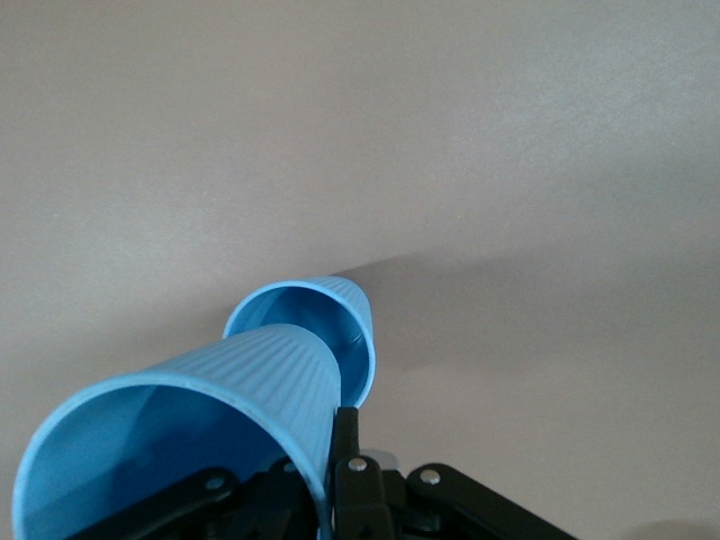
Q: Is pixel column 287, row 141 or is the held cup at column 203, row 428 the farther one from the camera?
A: pixel column 287, row 141
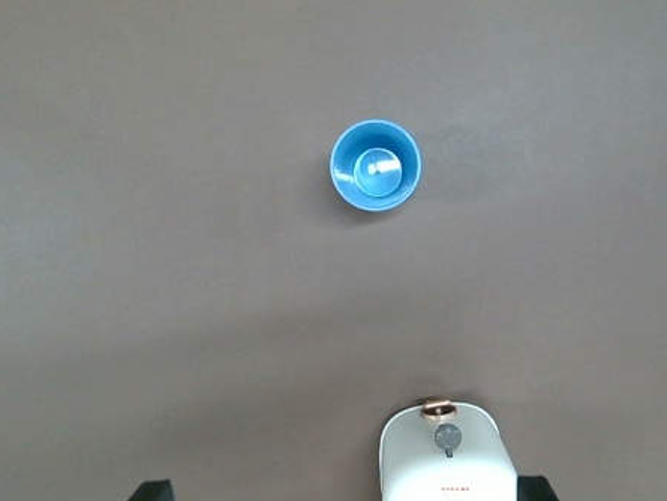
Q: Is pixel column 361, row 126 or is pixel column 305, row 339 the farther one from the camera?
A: pixel column 305, row 339
